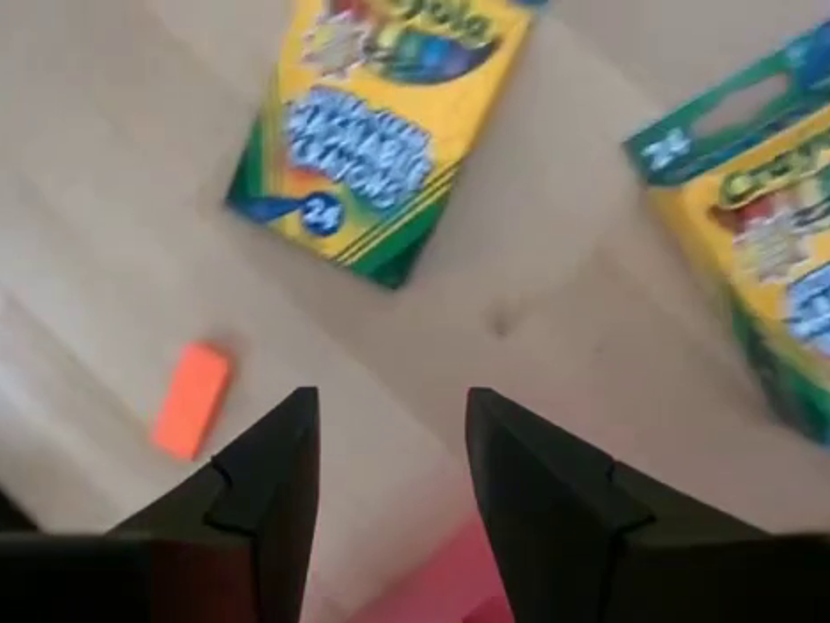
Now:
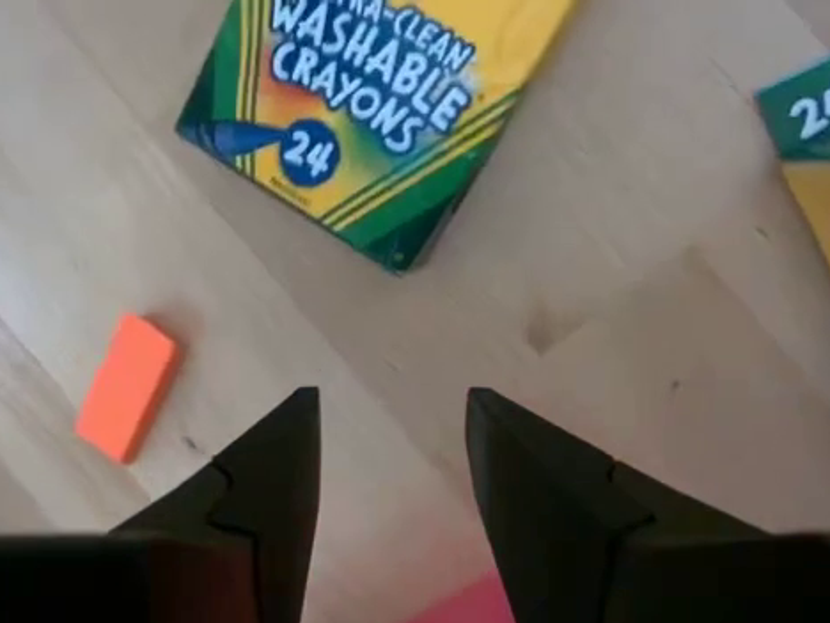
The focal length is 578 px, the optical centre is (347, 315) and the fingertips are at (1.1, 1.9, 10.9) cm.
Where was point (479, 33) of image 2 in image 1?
[433, 123]
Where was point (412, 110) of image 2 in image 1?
[392, 178]
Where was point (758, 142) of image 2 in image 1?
[628, 175]
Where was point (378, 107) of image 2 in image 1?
[369, 178]
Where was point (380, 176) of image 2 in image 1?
[373, 225]
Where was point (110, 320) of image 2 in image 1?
[175, 351]
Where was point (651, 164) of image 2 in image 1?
[560, 196]
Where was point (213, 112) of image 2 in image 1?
[250, 192]
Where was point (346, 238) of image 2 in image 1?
[353, 270]
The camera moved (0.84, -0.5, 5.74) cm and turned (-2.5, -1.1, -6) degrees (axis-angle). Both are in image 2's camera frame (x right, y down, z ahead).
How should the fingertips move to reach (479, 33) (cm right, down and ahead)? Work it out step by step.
Match in image 1: (433, 123)
Lens distortion: small
Corrected for the turn = (433, 123) rotated by (2.5, 1.1, 6) degrees = (467, 105)
Disparity in y = 105 - 33 = 72 px
Pixels from centre = 105 - 315 = -210 px
Depth = (focal length * move down - pixels from centre * move ahead) / disparity = (578 * (-0.5) - (-210) * 5.74) / 72 = (-289 - (-1205.4)) / 72 = 916.4 / 72 = 12.7 cm
Right of the camera = (x - centre x) * depth / focal length = (479 - 347) * 12.7 / 578 = 2.9 cm
Down from the camera = (y - centre y) * depth / focal length = (33 - 315) * 12.7 / 578 = -6.2 cm
Offset = (right, down, depth) - fingertips = (2.9, -6.2, 12.7) - (1.1, 1.9, 10.9) = (1.8, -8.1, 1.8) cm
Would the fingertips close on that exact spot? no
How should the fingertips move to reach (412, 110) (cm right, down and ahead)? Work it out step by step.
Match in image 1: (392, 178)
Lens distortion: small
Corrected for the turn = (392, 178) rotated by (2.5, 1.1, 6) degrees = (419, 157)
Disparity in y = 157 - 110 = 47 px
Pixels from centre = 157 - 315 = -158 px
Depth = (focal length * move down - pixels from centre * move ahead) / disparity = (578 * (-0.5) - (-158) * 5.74) / 47 = (-289 - (-906.92)) / 47 = 617.92 / 47 = 13.1 cm
Right of the camera = (x - centre x) * depth / focal length = (412 - 347) * 13.1 / 578 = 1.5 cm
Down from the camera = (y - centre y) * depth / focal length = (110 - 315) * 13.1 / 578 = -4.6 cm
Offset = (right, down, depth) - fingertips = (1.5, -4.6, 13.1) - (1.1, 1.9, 10.9) = (0.4, -6.5, 2.2) cm
Would the fingertips close on that exact spot? no
